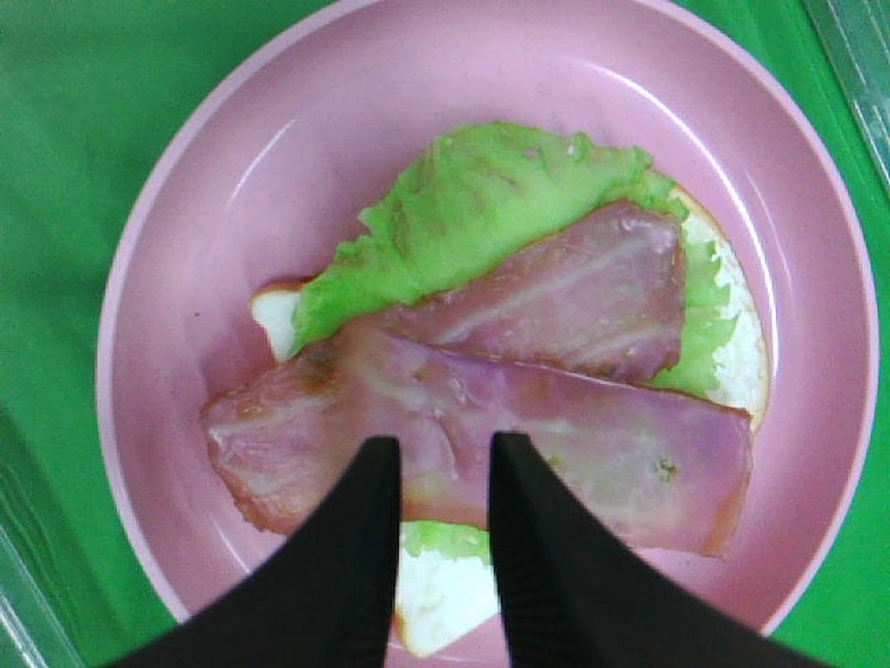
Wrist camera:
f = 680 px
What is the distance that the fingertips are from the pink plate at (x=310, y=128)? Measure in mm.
107 mm.
